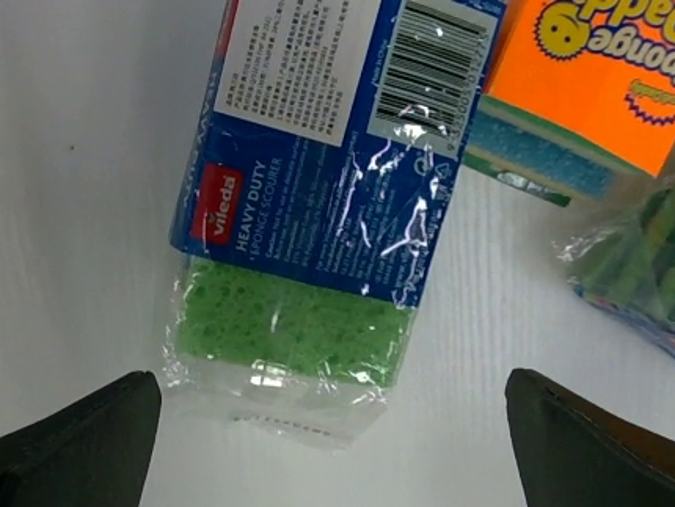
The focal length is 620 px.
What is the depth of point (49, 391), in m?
0.240
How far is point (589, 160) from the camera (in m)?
0.222
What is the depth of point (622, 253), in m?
0.230
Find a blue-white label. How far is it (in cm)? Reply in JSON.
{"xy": [347, 76], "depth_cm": 16.5}
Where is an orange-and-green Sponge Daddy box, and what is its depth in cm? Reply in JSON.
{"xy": [620, 16], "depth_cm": 18.7}
